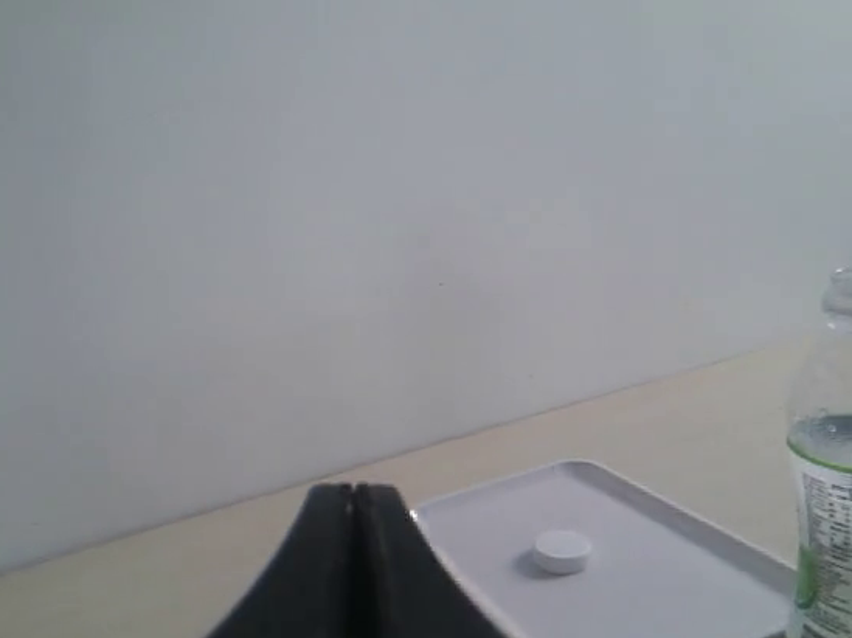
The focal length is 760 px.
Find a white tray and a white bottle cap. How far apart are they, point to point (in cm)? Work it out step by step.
White tray: at (674, 596), depth ≈ 50.9 cm
White bottle cap: at (564, 551), depth ≈ 55.9 cm
Gap across the image ≈ 6.0 cm
Depth gap = 55.9 - 50.9 = 5.0 cm
Distance = √(gap across the image² + depth gap²) = √(6.0² + 5.0²) = 7.8 cm
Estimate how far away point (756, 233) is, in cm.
85.8
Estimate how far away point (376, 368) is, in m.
0.732
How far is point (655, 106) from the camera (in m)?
0.767
